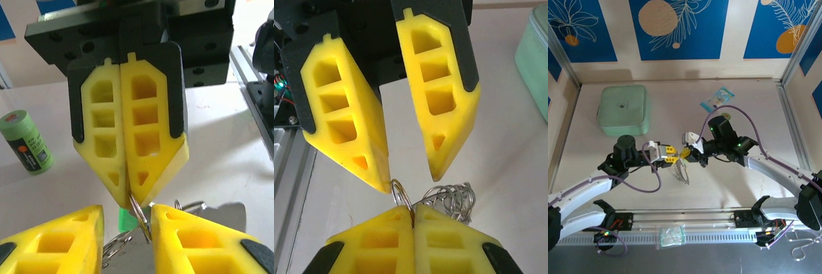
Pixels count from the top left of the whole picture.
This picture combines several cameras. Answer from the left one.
width of the upright green cylinder located at (27,141), in m? Number only. Answer: 0.048
The upright green cylinder located at (27,141) — how long is it, in m? Number only. Answer: 0.115
